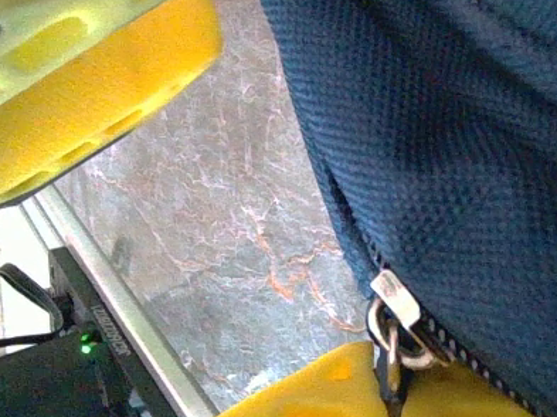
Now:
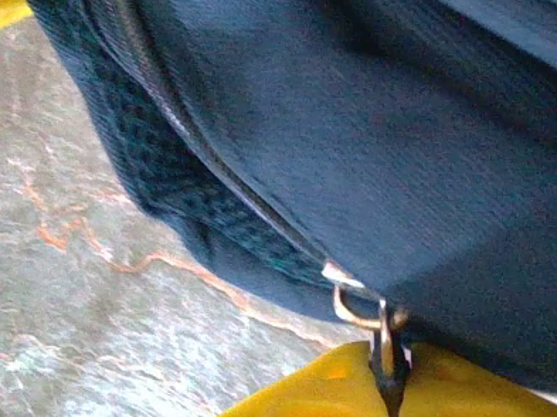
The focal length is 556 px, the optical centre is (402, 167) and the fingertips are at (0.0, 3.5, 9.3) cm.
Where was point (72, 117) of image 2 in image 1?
[296, 168]
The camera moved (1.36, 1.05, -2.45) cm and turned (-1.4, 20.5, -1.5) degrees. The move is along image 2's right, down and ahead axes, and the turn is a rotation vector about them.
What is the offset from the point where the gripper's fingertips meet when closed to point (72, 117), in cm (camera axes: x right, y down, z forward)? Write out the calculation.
In image 1: (296, 168)
Lens distortion: small
Corrected for the turn = (296, 168) rotated by (1.4, -20.5, 1.5) degrees = (64, 147)
Disparity in y = 147 - 117 = 30 px
Pixels from centre = 147 - 167 = -20 px
Depth = (focal length · move down - pixels from centre · move ahead) / disparity = (556 · 1.05 - (-20) · (-2.45)) / 30 = (583.8 - 49) / 30 = 534.8 / 30 = 17.8 cm
Right of the camera = (x - centre x) · depth / focal length = (72 - 402) · 17.8 / 556 = -10.6 cm
Down from the camera = (y - centre y) · depth / focal length = (117 - 167) · 17.8 / 556 = -1.6 cm
Offset = (right, down, depth) - fingertips = (-10.6, -1.6, 17.8) - (0.0, 3.5, 9.3) = (-10.6, -5.1, 8.5) cm
Between the fingers? no
